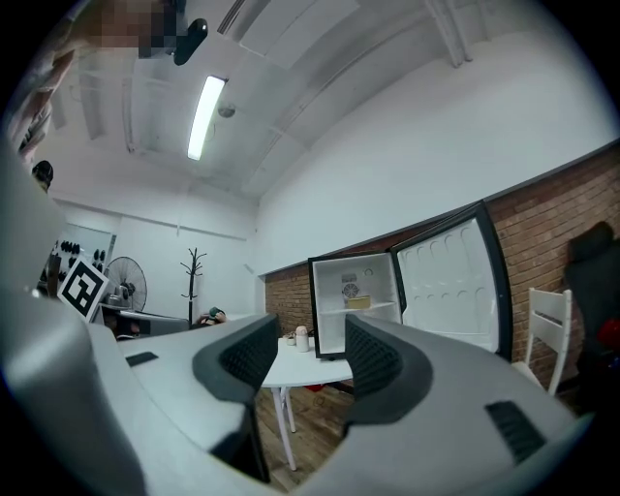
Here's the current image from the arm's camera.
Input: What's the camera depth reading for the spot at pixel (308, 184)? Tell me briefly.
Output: The spot at pixel (308, 184) is at a depth of 1.78 meters.
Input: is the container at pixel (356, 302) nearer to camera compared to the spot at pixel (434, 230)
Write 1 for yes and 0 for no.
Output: 0
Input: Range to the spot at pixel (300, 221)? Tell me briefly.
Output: The spot at pixel (300, 221) appears at a camera distance of 1.77 meters.
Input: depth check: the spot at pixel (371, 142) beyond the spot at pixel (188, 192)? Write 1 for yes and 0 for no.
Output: 0
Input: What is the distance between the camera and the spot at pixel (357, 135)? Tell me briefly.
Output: From where the picture was taken, the spot at pixel (357, 135) is about 1.29 meters away.
